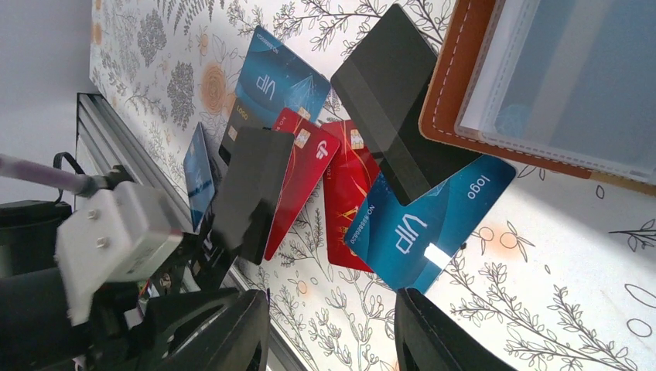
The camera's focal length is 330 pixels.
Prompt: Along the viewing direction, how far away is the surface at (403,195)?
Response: 0.166 m.

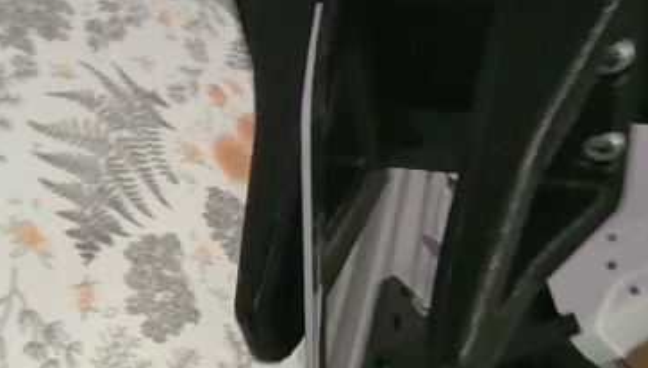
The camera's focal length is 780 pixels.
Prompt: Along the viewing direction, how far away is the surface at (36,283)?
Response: 0.387 m.

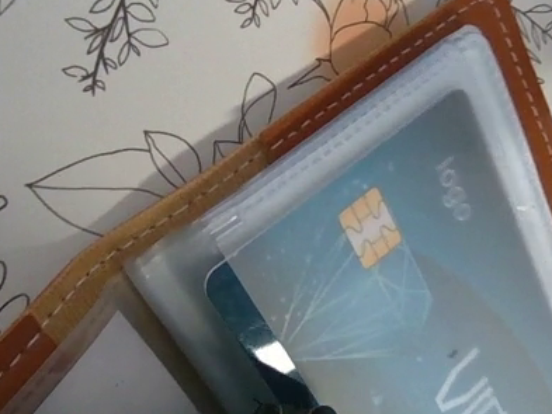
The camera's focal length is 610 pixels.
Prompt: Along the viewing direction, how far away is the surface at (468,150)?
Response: 0.103 m.

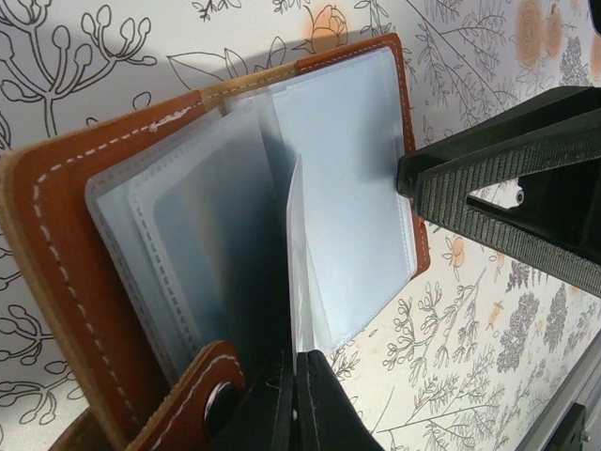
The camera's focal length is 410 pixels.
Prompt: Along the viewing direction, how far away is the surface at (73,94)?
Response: 0.088 m.

